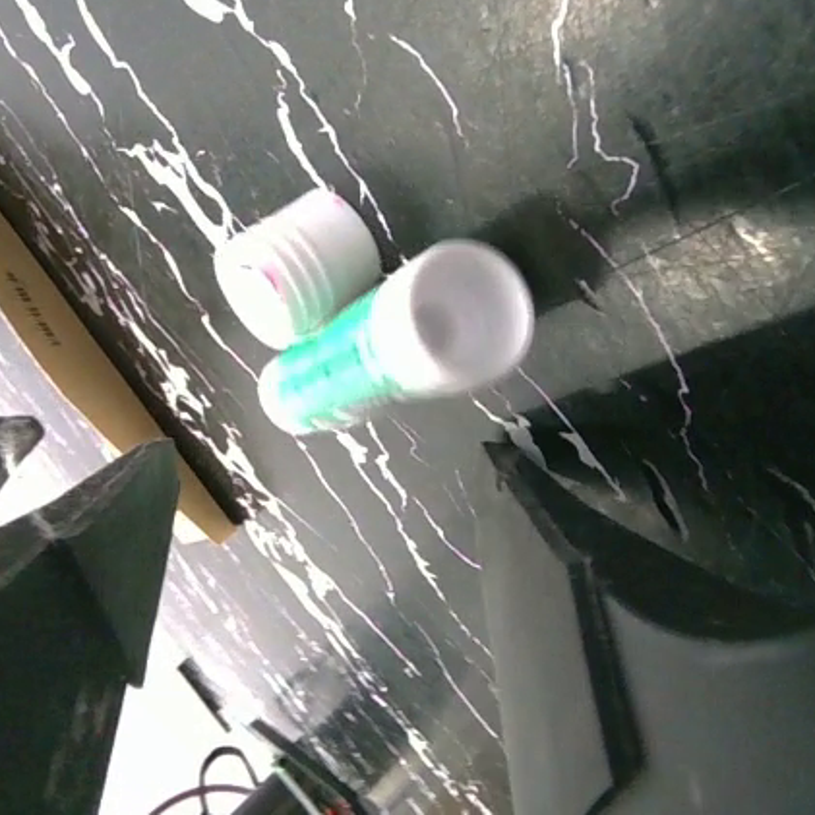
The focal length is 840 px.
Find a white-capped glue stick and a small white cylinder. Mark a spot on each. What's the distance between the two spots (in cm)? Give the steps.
White-capped glue stick: at (428, 339), depth ≈ 11.1 cm
Small white cylinder: at (299, 264), depth ≈ 13.4 cm
Offset across the image ≈ 2.3 cm
Depth offset = 13.4 − 11.1 = 2.3 cm
Straight-line distance = √(offset across the image² + depth offset²) = √(2.3² + 2.3²) = 3.3 cm
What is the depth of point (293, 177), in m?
0.148
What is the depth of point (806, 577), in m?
0.110
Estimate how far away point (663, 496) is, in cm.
12.2
